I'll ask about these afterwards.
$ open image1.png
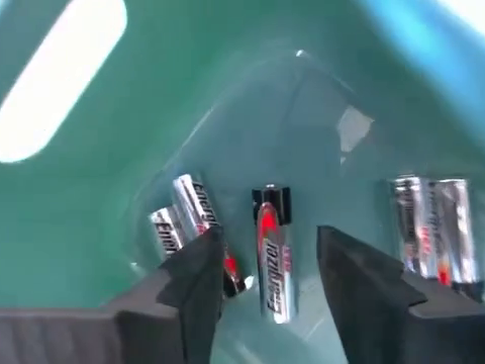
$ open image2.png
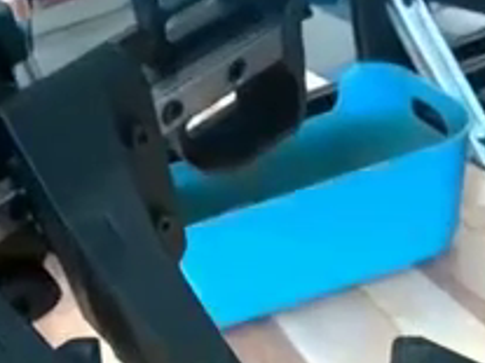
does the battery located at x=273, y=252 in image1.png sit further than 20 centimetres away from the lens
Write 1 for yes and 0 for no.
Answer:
0
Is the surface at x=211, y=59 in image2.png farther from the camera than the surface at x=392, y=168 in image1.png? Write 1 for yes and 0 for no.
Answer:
1
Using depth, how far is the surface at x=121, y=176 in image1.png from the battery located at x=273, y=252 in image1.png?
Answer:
7.3 centimetres.
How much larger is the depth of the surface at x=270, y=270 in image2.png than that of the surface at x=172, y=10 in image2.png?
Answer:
23.9 centimetres.
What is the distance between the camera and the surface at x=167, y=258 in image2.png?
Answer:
12.7 centimetres.
